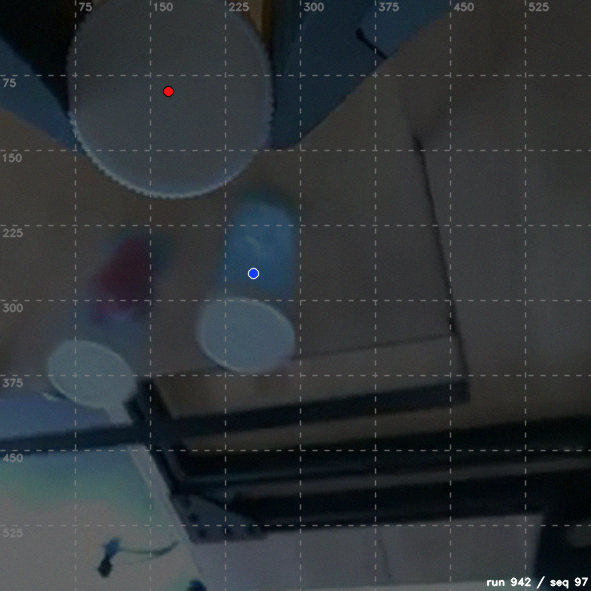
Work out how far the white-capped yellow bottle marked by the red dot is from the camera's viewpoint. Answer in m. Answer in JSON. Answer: {"answer_m": 0.085}
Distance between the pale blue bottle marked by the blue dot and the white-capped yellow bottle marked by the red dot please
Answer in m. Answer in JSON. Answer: {"answer_m": 0.116}
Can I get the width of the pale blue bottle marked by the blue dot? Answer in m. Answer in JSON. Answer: {"answer_m": 0.022}
